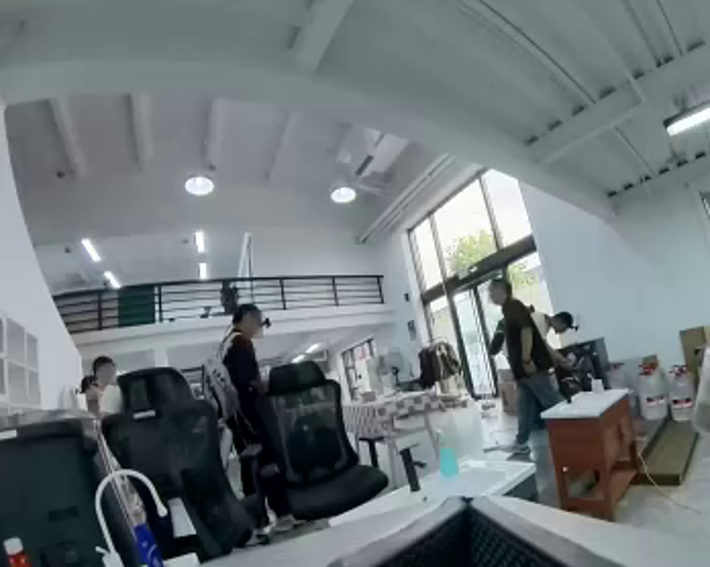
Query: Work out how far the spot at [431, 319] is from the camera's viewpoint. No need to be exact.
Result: 6.88 m.
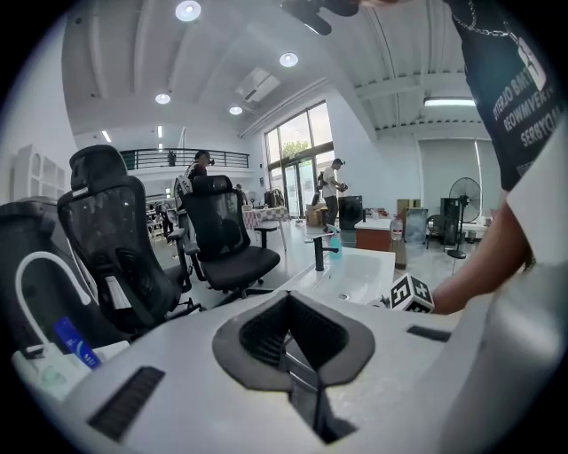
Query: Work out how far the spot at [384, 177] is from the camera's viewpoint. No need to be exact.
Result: 3.13 m.
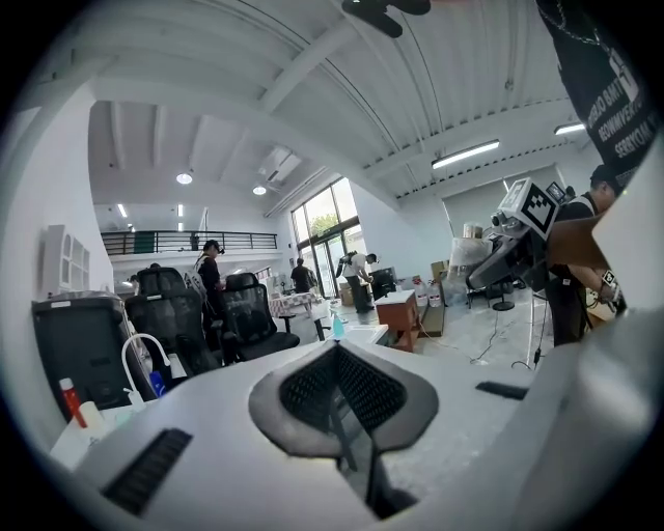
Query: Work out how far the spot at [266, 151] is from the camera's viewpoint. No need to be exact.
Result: 4.65 m.
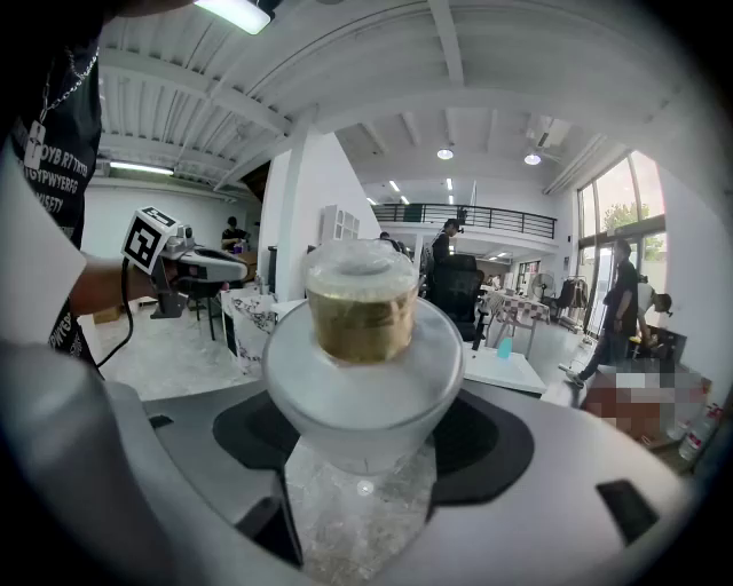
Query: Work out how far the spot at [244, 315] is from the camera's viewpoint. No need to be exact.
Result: 1.48 m.
